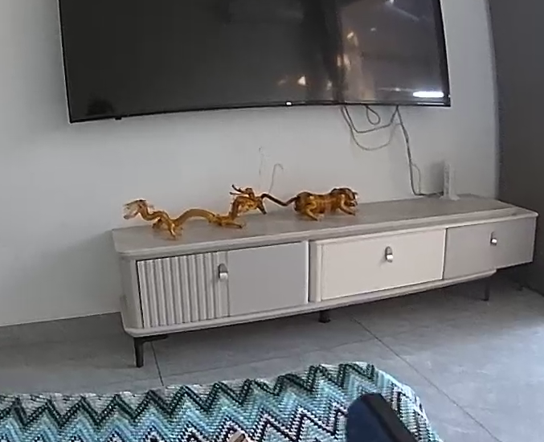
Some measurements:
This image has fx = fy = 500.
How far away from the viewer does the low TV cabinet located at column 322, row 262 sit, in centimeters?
Around 170.9cm.
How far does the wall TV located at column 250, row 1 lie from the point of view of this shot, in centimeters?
Its depth is about 168.9cm.
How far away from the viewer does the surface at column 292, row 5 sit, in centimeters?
It's roughly 174.7cm from the lens.
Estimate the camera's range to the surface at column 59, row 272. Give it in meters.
The camera is 1.684m from the surface at column 59, row 272.
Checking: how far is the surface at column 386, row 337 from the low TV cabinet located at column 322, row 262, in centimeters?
Around 36.7cm, point to point.
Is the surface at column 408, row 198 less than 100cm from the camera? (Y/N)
N
